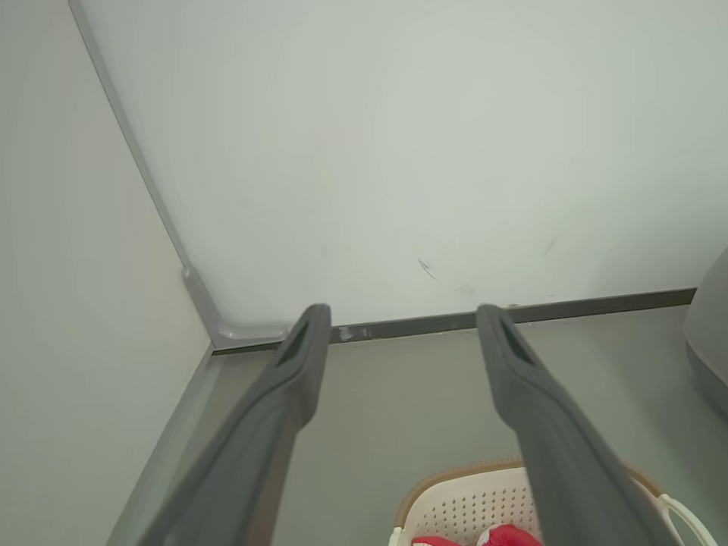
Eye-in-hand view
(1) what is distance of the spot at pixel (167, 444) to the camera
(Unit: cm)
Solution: 68.5 cm
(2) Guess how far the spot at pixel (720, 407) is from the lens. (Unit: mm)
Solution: 536 mm
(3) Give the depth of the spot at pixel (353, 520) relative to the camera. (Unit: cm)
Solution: 55.6 cm
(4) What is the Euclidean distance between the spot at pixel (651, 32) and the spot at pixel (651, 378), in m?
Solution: 0.624 m
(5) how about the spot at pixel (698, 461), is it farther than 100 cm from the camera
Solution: Nope
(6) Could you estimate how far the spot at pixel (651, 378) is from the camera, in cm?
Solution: 64.8 cm
